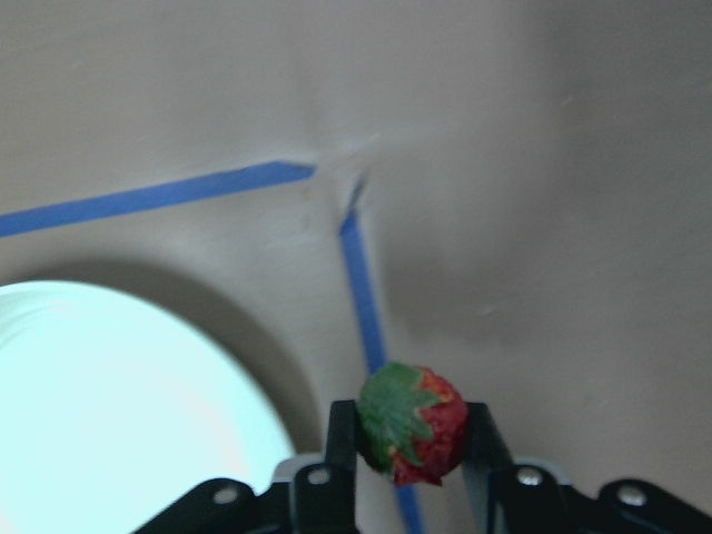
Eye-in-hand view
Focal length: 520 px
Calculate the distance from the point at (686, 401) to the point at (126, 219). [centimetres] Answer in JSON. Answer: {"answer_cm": 24.9}
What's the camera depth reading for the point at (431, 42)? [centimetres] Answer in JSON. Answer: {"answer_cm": 19.6}
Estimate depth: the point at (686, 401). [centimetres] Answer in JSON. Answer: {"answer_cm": 21.7}
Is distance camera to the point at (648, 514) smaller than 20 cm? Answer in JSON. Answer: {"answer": true}
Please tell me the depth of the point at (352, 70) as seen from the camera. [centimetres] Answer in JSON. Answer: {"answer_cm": 20.0}
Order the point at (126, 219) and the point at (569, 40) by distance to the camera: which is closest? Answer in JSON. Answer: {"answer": "point at (569, 40)"}
